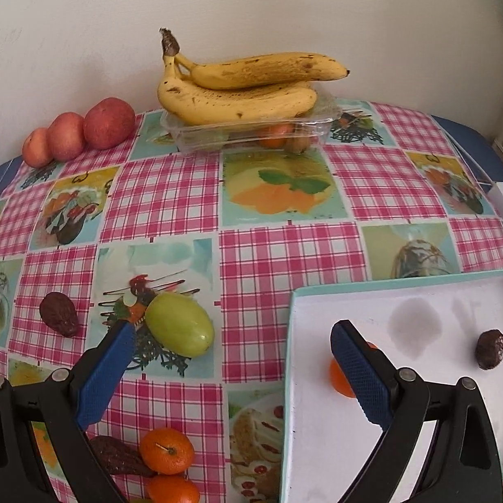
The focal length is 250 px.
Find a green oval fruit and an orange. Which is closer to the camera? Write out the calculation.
Green oval fruit: pixel (176, 321), depth ≈ 14.9 cm
Orange: pixel (165, 450), depth ≈ 11.5 cm
Comparison: 11.5 < 14.9
Closer: orange
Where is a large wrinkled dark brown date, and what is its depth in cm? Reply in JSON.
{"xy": [59, 315], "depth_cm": 16.8}
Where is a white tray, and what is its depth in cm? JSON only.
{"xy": [428, 323], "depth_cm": 15.4}
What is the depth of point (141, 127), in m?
0.319
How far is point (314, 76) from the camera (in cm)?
20.7
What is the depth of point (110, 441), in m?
0.125
